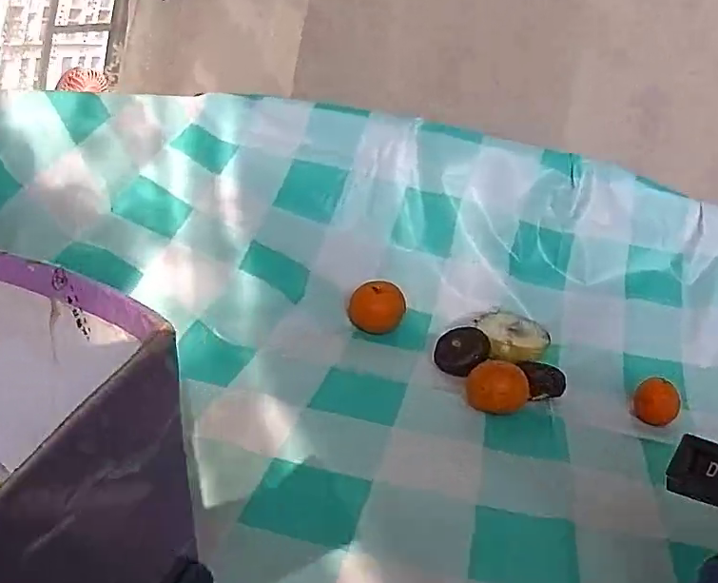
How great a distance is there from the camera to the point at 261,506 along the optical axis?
0.915 ft

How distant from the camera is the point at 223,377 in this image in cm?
39.2

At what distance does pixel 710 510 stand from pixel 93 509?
1.132 ft

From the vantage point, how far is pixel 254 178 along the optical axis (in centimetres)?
55.0

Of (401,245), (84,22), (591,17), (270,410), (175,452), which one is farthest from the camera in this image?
(84,22)

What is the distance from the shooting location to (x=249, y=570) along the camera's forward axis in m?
0.238

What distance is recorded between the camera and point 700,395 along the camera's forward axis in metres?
0.431

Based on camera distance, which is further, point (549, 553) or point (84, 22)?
point (84, 22)

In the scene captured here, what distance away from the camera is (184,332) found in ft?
1.372

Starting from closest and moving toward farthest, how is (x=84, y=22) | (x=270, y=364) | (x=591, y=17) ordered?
(x=270, y=364) < (x=591, y=17) < (x=84, y=22)

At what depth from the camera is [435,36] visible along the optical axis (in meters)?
1.031

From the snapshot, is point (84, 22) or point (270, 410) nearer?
point (270, 410)

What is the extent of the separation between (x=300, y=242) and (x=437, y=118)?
2.080 feet

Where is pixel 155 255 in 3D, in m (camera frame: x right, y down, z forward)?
(-0.147, -0.030, 0.405)

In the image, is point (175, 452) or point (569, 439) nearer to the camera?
point (175, 452)

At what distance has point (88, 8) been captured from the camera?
1054mm

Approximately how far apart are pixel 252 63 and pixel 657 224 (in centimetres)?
76.7

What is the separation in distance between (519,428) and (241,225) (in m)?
0.287

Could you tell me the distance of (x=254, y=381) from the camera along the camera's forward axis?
39.1cm

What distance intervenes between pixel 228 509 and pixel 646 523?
0.233 metres

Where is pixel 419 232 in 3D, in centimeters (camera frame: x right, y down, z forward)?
(5.4, -5.4, 53.2)

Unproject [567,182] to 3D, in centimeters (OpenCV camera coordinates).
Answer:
(18.8, -10.7, 51.5)

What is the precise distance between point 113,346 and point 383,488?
16.5cm
